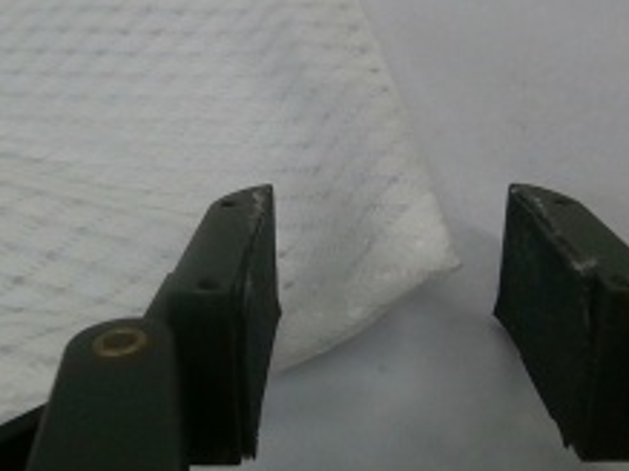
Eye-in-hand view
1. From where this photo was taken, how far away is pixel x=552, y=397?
It's roughly 8.0 cm from the lens.
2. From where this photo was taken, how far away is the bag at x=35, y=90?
It's roughly 17.3 cm from the lens.
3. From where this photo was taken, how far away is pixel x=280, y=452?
It's roughly 11.0 cm from the lens.
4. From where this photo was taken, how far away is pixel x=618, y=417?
It's roughly 7.2 cm from the lens.
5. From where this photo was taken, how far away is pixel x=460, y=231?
It's roughly 11.2 cm from the lens.
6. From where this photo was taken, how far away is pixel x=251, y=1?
It's roughly 15.0 cm from the lens.
